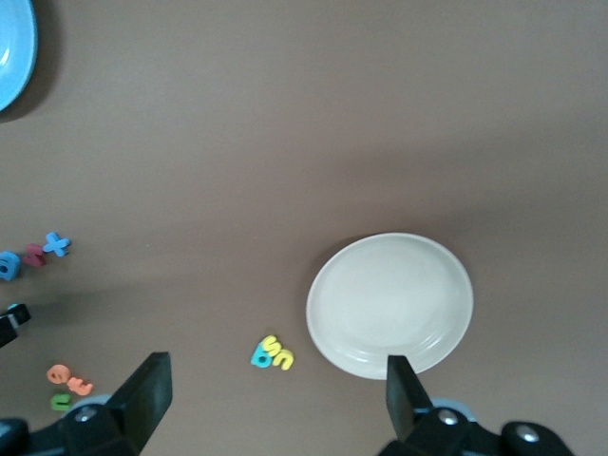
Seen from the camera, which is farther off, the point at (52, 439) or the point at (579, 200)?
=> the point at (579, 200)
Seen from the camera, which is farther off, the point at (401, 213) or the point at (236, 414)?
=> the point at (236, 414)
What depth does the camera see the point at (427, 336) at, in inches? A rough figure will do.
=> 18 inches
